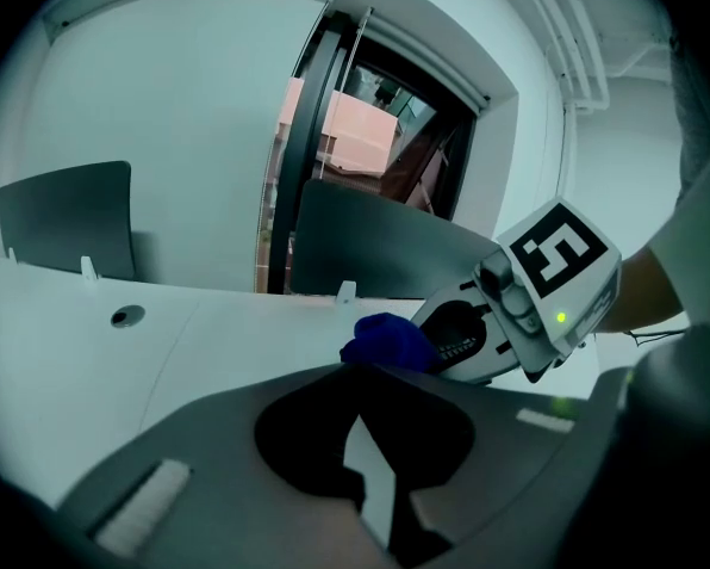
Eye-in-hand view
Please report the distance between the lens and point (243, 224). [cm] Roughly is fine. Point (243, 224) sits about 44 cm away.
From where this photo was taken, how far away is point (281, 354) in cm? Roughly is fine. It's about 26 cm away.
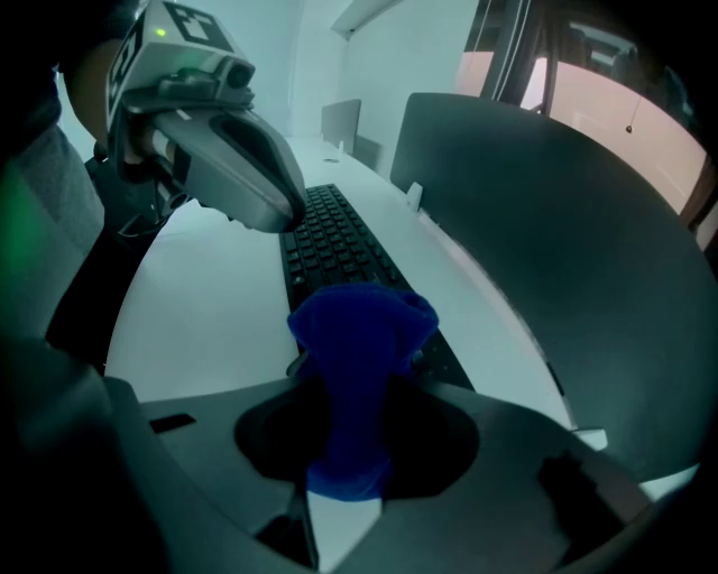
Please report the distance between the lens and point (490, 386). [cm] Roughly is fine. Point (490, 386) sits about 15 cm away.
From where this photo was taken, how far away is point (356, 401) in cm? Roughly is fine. It's about 8 cm away.
